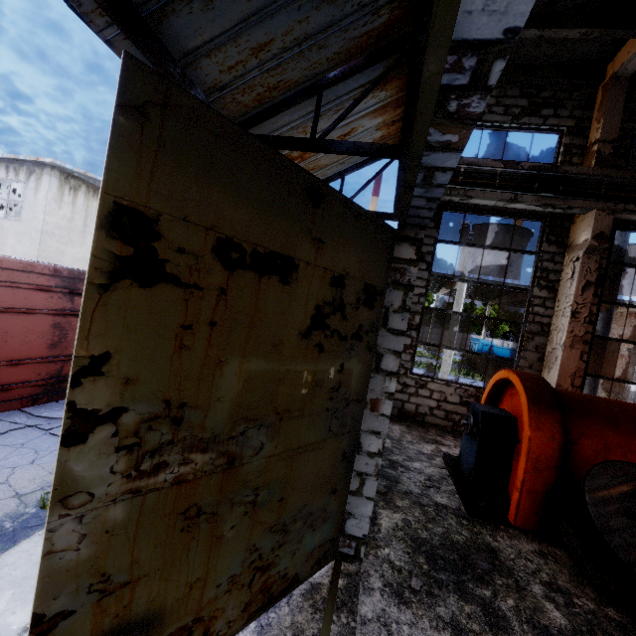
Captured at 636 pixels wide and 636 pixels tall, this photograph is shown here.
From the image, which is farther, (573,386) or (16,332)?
(573,386)

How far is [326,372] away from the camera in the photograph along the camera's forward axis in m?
3.03

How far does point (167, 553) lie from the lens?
6.82ft

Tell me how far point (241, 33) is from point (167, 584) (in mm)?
3505

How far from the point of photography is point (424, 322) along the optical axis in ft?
179

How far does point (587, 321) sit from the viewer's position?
28.6 ft

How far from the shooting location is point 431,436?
27.8ft

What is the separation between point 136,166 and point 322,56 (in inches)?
61.0

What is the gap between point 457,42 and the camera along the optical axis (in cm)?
119

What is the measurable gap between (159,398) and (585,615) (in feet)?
17.0

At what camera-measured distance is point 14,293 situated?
621 centimetres

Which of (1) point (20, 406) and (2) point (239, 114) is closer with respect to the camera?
(2) point (239, 114)

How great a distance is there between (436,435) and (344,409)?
21.0ft

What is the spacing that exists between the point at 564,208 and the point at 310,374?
8906 mm

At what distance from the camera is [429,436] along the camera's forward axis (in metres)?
8.46

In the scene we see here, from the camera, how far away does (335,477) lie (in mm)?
3426

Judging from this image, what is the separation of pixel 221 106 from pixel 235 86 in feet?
0.62

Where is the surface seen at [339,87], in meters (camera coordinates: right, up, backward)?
(0.17, 1.85, -2.56)

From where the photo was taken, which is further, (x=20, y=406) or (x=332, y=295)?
(x=20, y=406)

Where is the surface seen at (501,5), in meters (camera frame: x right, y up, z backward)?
(0.60, 1.02, -1.04)

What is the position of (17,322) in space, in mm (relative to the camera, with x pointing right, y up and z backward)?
(-5997, -89, -6344)

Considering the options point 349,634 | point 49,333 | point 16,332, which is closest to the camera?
point 349,634

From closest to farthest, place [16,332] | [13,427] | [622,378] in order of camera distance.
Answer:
[13,427] → [16,332] → [622,378]
